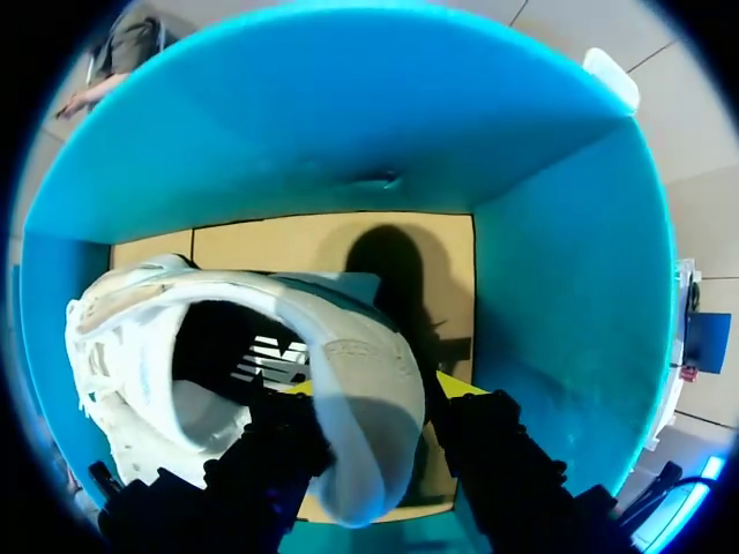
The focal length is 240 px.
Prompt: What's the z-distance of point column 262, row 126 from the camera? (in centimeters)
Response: 5.7 cm.

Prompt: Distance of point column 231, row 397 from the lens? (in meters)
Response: 0.108 m.

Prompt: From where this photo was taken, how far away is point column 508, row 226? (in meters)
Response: 0.121 m.

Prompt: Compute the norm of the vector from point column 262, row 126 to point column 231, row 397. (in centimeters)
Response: 13.5 cm.

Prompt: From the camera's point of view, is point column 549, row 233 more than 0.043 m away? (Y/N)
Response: Y.

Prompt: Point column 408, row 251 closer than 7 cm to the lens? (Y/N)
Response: N.

